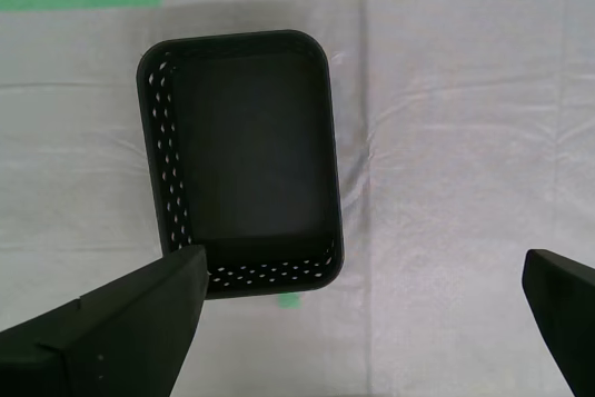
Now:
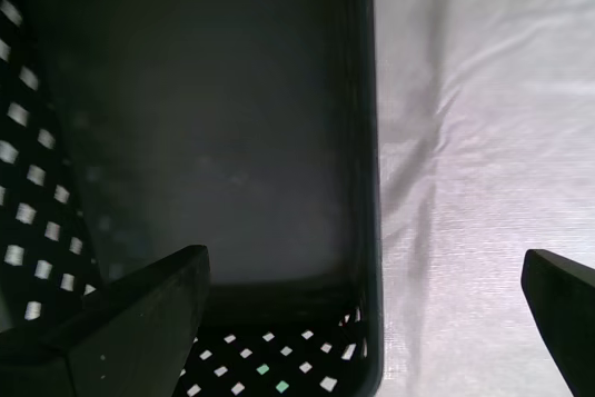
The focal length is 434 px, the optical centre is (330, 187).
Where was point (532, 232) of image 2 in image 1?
[421, 202]
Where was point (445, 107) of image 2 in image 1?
[371, 137]
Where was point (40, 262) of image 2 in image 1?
[175, 215]
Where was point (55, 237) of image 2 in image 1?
[179, 204]
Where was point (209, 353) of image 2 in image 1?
[254, 270]
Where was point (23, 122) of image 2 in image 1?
[171, 147]
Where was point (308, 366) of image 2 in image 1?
[307, 271]
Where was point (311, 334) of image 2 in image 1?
[308, 261]
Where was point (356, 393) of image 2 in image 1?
[331, 274]
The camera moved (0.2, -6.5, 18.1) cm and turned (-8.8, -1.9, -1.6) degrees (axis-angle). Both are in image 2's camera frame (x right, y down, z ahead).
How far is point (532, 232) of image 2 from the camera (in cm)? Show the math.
Same point in image 1: (421, 202)
Lens distortion: small
Corrected for the turn = (421, 202) rotated by (8.8, 1.9, 1.6) degrees = (437, 138)
Parallax in x = 437 − 532 = -95 px
Pixels from centre = 437 − 330 = 107 px
Depth = (focal length × move right − pixels from centre × move ahead) ÷ parallax = (434 × 0.2 − 107 × 18.1) ÷ (-95) = (86.8 − 1936.7) ÷ (-95) = -1849.9 ÷ (-95) = 19.5 cm
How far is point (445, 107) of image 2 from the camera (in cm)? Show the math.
Same point in image 1: (371, 137)
Lens distortion: small
Corrected for the turn = (371, 137) rotated by (8.8, 1.9, 1.6) degrees = (389, 69)
Parallax in x = 389 − 445 = -56 px
Pixels from centre = 389 − 330 = 59 px
Depth = (focal length × move right − pixels from centre × move ahead) ÷ parallax = (434 × 0.2 − 59 × 18.1) ÷ (-56) = (86.8 − 1067.9) ÷ (-56) = -981.1 ÷ (-56) = 17.5 cm
